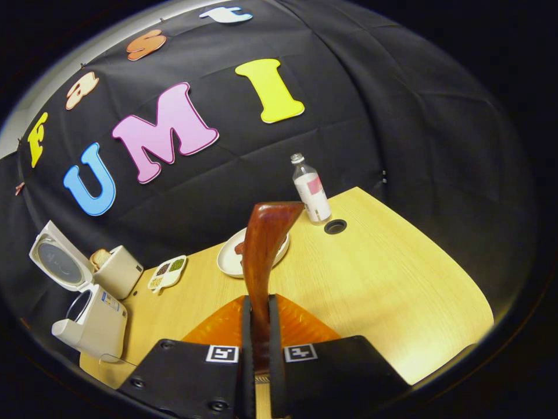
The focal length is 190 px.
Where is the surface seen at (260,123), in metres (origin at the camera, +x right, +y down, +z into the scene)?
(-0.053, -0.325, 0.557)

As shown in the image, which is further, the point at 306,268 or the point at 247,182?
the point at 247,182

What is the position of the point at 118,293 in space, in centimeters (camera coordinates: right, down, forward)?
(-58.5, 35.6, 42.7)

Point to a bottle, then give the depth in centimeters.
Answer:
(311, 189), 40.6 centimeters

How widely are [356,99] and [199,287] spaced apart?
2.939 ft

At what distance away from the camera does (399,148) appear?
564 millimetres

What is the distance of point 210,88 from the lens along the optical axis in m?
0.473

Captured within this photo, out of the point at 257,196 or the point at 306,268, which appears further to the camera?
the point at 257,196

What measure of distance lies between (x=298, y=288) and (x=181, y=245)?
57.2 cm

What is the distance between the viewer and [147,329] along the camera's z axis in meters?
0.288

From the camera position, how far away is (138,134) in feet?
1.552

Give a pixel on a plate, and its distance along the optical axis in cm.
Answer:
[227, 262], 44.9 cm

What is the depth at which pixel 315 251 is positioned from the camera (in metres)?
0.372

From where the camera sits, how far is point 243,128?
55.4cm

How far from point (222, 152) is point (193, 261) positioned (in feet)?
1.369

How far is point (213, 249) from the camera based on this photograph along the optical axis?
1.819 ft

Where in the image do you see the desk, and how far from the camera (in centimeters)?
(397, 291), 20.9 centimeters

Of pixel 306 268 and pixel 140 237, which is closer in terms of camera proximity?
pixel 306 268

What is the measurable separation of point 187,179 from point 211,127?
220 mm

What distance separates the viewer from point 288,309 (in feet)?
0.365
